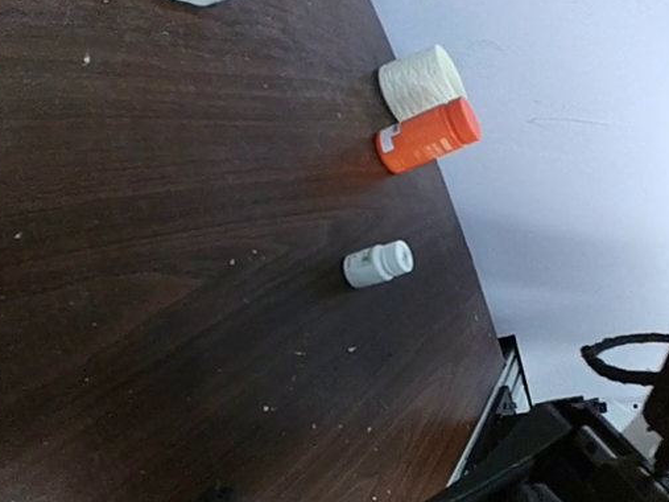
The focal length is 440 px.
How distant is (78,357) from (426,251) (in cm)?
40.9

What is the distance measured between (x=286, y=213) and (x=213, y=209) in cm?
6.9

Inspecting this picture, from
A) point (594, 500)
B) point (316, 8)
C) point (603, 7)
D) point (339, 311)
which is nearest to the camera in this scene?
point (594, 500)

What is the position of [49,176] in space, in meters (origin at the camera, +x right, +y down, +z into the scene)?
(-0.138, -0.038, 0.184)

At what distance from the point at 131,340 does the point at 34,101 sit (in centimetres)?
13.2

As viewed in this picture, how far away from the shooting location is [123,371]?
0.620ft

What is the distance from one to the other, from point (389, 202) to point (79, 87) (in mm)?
331

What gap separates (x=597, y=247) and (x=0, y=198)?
0.702 meters

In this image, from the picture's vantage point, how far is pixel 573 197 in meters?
0.604

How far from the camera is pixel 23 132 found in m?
0.176

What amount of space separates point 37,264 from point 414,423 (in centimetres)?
33.1

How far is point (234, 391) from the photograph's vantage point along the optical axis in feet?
0.779

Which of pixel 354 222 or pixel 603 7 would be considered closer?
pixel 354 222

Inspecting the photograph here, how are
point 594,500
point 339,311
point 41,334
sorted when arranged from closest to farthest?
1. point 594,500
2. point 41,334
3. point 339,311

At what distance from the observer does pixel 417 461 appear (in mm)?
364

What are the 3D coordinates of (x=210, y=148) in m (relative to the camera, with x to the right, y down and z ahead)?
(-0.082, -0.067, 0.280)

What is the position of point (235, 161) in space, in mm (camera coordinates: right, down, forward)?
(-68, -61, 296)

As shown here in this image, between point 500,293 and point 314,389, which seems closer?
point 314,389

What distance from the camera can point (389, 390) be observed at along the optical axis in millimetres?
363

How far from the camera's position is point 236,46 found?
0.331m

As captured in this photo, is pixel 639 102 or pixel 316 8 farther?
pixel 639 102

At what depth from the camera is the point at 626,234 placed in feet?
1.868

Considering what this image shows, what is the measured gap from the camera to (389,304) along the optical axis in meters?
0.407
